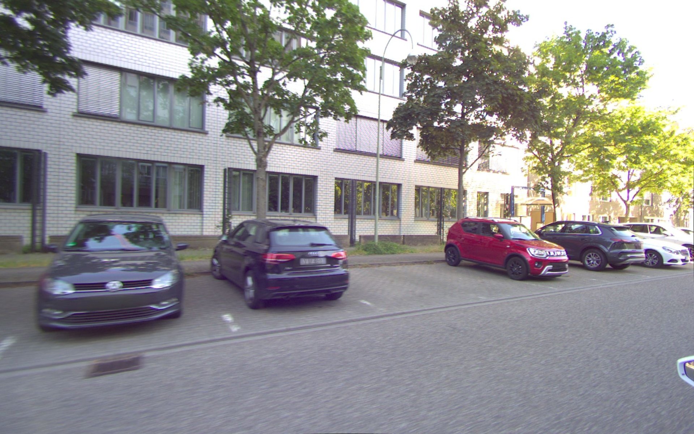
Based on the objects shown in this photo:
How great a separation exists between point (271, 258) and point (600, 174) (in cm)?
2456

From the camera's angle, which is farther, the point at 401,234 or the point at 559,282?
the point at 401,234

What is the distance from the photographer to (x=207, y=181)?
1609 centimetres

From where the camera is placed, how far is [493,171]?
1021 inches

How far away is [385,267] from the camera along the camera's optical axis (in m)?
10.5

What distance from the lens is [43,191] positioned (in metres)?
11.1

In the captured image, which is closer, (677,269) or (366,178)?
(677,269)

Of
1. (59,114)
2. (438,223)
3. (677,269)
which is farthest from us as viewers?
(438,223)

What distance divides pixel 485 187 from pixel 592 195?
48.2 ft

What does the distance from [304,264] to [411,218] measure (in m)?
17.0

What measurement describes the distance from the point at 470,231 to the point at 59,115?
15.6 m

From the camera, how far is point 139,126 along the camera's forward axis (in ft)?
48.3

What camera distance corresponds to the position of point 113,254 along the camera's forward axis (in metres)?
4.94

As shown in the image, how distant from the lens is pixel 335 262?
19.7ft

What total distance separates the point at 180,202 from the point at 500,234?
44.0 feet

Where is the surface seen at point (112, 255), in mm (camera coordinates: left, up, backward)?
(3204, -467, -4815)

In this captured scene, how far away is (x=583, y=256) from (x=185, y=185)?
15.9 m

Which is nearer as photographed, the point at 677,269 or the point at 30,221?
the point at 30,221

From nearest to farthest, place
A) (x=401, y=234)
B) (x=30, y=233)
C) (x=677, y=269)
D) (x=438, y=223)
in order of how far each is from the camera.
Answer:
(x=30, y=233)
(x=677, y=269)
(x=401, y=234)
(x=438, y=223)

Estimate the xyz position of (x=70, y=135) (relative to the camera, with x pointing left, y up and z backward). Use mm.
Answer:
(10665, 3107, -13591)

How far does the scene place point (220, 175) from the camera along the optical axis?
16.4m

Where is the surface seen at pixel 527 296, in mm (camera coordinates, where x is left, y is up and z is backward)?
(-3708, -1542, -7425)

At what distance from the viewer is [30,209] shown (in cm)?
1317
